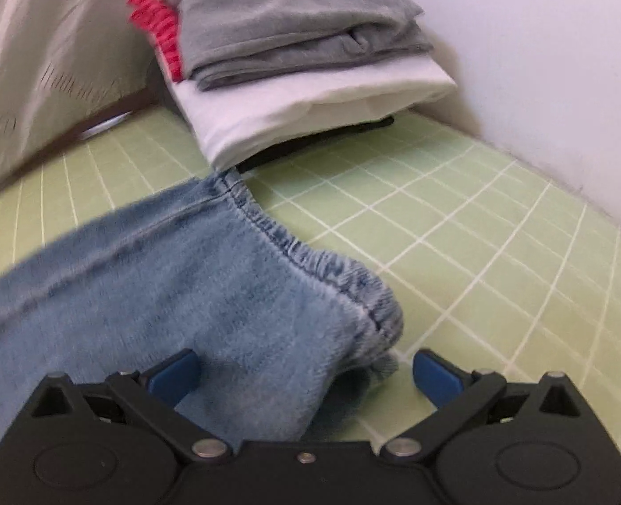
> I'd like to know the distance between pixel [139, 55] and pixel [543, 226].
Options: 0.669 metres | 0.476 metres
0.476 metres
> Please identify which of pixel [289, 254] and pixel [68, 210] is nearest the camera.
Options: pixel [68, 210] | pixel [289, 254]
pixel [289, 254]
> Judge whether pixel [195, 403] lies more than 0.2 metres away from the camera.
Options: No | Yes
No
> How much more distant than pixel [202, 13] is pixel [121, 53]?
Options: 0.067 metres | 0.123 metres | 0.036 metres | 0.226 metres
0.123 metres
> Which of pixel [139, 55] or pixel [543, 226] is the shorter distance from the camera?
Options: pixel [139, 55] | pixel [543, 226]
pixel [543, 226]
